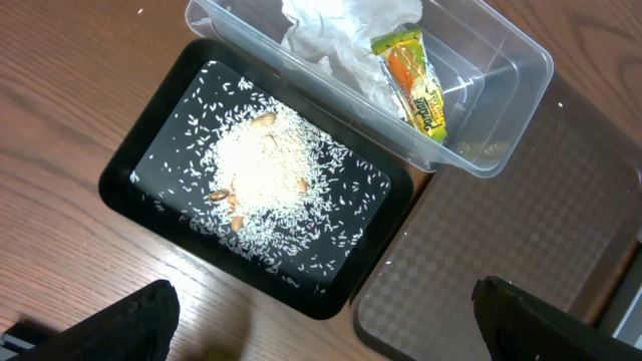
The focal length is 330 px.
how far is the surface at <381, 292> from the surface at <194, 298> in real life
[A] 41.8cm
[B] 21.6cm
B
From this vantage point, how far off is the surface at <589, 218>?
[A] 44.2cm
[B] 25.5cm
A
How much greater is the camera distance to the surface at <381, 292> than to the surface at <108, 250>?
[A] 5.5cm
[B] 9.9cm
A
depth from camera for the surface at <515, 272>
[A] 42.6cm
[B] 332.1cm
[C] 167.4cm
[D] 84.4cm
A
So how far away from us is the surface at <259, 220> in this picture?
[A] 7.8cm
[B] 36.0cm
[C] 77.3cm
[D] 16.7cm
B
